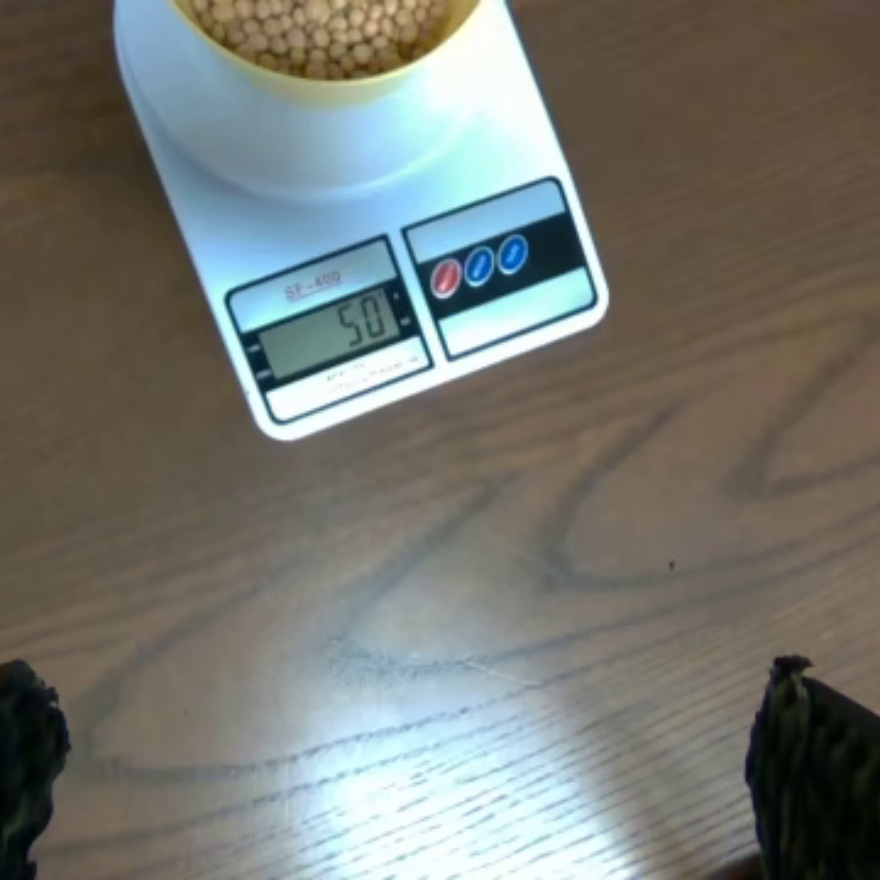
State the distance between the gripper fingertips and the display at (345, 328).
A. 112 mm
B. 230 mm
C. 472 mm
B
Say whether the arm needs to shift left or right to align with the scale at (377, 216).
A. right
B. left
B
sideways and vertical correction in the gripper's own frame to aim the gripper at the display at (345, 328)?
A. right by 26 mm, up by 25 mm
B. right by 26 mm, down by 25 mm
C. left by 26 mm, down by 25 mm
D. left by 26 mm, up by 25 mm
C
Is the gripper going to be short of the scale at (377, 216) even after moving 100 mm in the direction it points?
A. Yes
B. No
A
